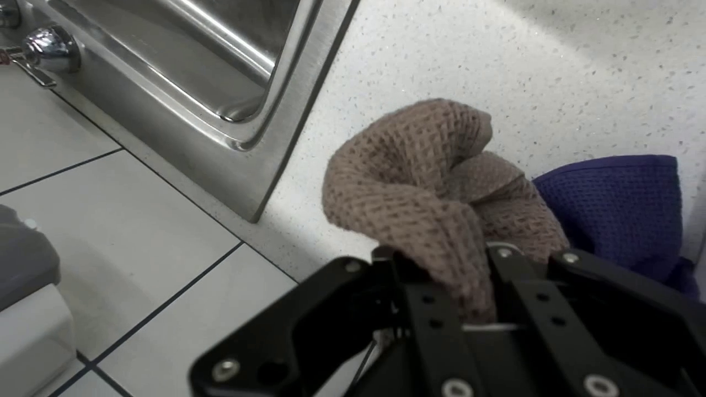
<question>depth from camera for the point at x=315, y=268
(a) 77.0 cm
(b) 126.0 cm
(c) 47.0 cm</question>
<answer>c</answer>
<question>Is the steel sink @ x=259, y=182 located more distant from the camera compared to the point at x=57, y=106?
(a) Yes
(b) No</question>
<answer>b</answer>
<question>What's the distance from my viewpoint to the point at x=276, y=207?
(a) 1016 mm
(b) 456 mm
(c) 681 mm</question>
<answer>b</answer>
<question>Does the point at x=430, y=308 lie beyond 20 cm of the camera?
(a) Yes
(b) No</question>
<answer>b</answer>
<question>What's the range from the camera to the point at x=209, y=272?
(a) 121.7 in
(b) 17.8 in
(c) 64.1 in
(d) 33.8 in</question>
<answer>b</answer>
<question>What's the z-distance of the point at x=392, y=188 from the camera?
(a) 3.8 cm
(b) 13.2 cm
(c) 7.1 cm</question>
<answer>b</answer>
